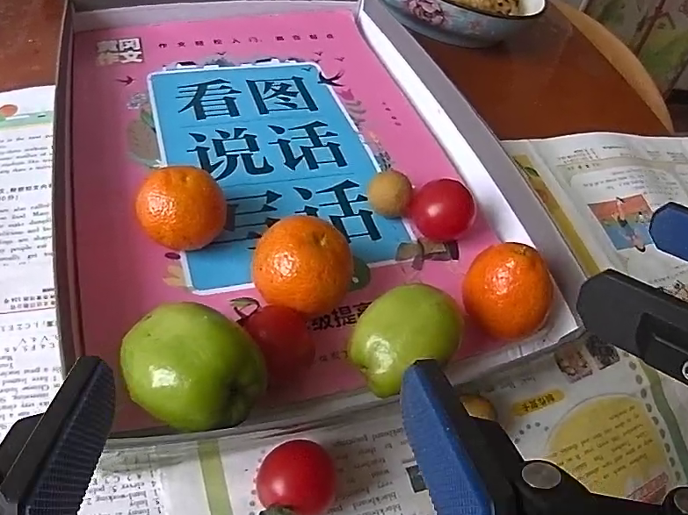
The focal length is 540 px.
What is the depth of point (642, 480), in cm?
19.4
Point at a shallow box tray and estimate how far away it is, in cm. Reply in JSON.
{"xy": [451, 118], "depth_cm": 31.4}
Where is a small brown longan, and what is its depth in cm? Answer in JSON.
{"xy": [389, 190], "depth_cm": 25.9}
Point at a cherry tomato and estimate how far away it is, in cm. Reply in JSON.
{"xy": [294, 480], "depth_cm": 16.8}
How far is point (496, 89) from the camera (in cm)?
39.6
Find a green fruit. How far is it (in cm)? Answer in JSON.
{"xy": [191, 366], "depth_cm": 16.2}
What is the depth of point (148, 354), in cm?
16.5
